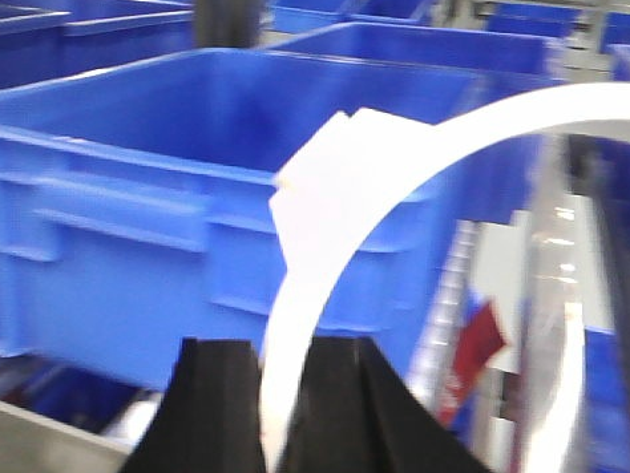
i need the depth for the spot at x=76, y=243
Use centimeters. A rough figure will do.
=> 39 cm
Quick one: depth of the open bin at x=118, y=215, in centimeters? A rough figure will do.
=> 36 cm
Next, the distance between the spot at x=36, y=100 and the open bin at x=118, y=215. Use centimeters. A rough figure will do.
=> 16 cm
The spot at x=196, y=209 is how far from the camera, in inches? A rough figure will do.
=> 14 in
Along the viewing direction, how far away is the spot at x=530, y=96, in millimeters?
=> 115 mm
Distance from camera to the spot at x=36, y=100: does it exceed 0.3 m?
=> yes
